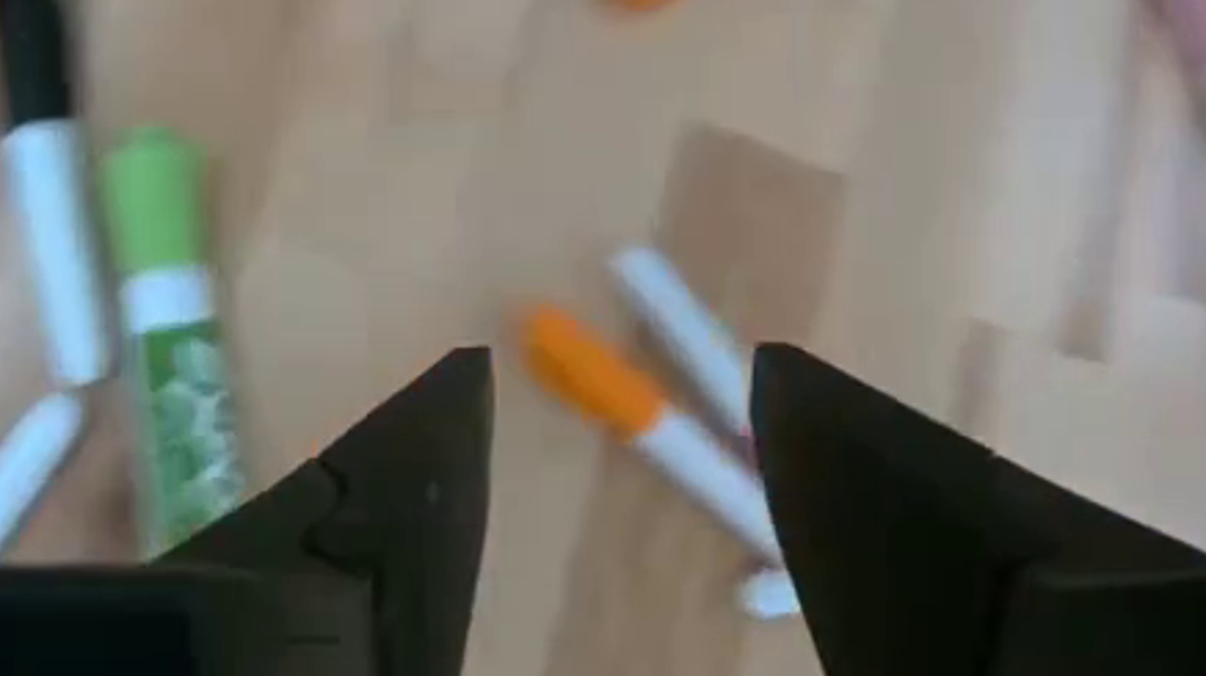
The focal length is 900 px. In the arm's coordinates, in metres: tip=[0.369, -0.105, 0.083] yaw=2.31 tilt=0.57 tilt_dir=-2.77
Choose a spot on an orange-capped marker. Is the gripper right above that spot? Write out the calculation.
Orange-capped marker: at (611, 387)
Where the gripper would land: (503, 391)
Offset right in the image ~ 0.022 m
Offset up in the image ~ 0.000 m
Image right, in the arm's axes = (cos(yaw), sin(yaw)) = (cos(2.31), sin(2.31)) = (-0.674, 0.739)
Image up, in the arm's axes = (-sin(yaw), cos(yaw)) = (-0.739, -0.674)
Move = offset right * image right + offset up * image up = 0.022 * (-0.674, 0.739) + 0.000 * (-0.739, -0.674) = (-0.015, 0.016) m
New position = tip + move = (0.369, -0.105) + (-0.015, 0.016) = (0.354, -0.089) m
Distance to move = sqrt((-0.015)**2 + 0.016**2) = 0.022 m
Lined up (within 0.02 m)? 0.022 >= 0.02, so no
